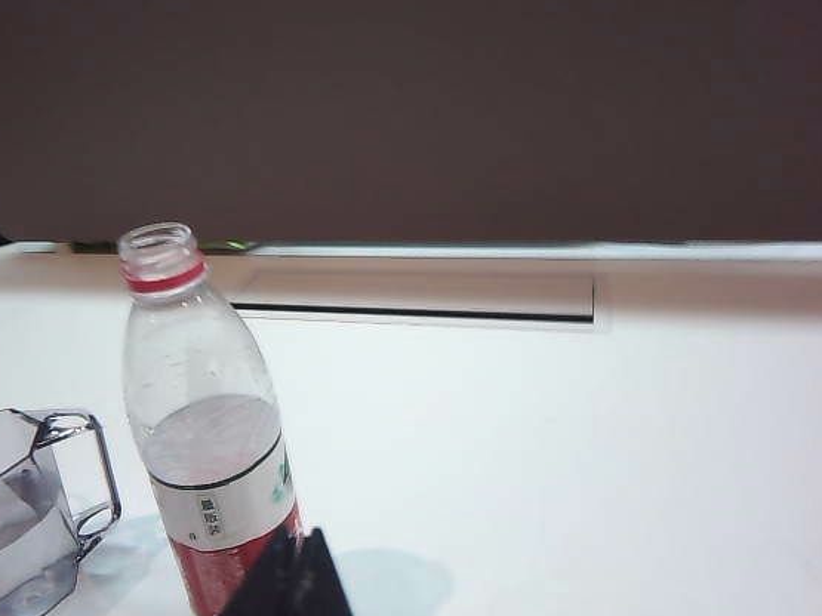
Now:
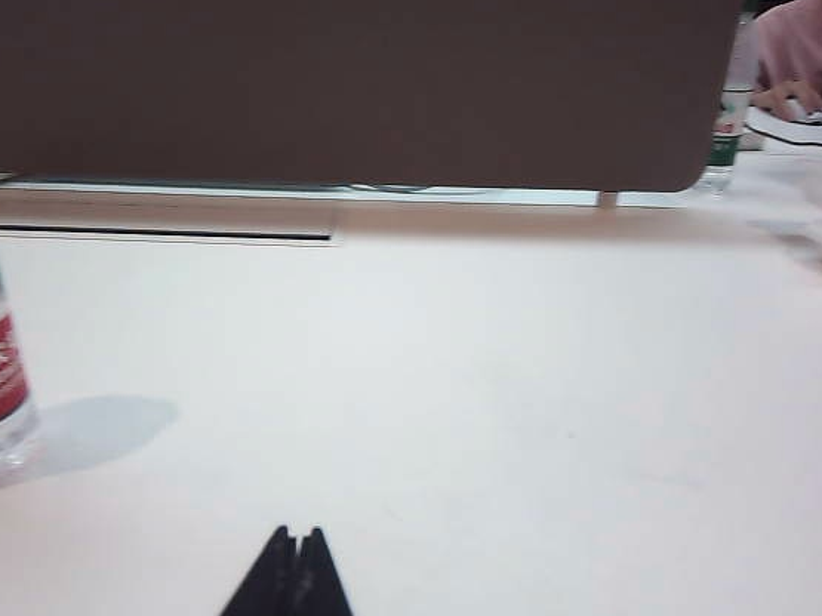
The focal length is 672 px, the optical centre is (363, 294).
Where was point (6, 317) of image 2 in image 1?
[294, 505]
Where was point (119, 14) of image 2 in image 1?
[366, 86]
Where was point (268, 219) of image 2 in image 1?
[520, 292]
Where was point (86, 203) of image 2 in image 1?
[333, 272]
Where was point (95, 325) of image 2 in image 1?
[358, 442]
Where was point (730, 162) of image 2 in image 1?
out of view
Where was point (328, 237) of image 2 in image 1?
[590, 318]
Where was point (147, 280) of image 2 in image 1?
[402, 380]
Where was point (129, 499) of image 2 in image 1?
out of view
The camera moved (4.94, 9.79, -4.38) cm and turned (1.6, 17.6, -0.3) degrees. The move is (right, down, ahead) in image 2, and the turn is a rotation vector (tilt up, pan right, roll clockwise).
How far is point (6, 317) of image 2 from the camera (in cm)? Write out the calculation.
Match in image 1: (294, 505)
Lens distortion: small
With the camera's turn undone = (294, 505) rotated by (-1.6, -17.6, 0.3) degrees = (68, 544)
Disparity in y = 544 - 317 = 227 px
Pixels from centre = 544 - 294 = 250 px
Depth = (focal length * move down - pixels from centre * move ahead) / disparity = (672 * 9.79 - 250 * (-4.38)) / 227 = (6578.88 - (-1095)) / 227 = 7673.88 / 227 = 33.8 cm
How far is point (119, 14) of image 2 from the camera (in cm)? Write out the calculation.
Match in image 1: (366, 86)
Lens distortion: small
With the camera's turn undone = (366, 86) rotated by (-1.6, -17.6, 0.3) degrees = (155, 97)
Disparity in y = 97 - 14 = 83 px
Pixels from centre = 97 - 294 = -197 px
Depth = (focal length * move down - pixels from centre * move ahead) / disparity = (672 * 9.79 - (-197) * (-4.38)) / 83 = (6578.88 - 862.86) / 83 = 5716.02 / 83 = 68.9 cm
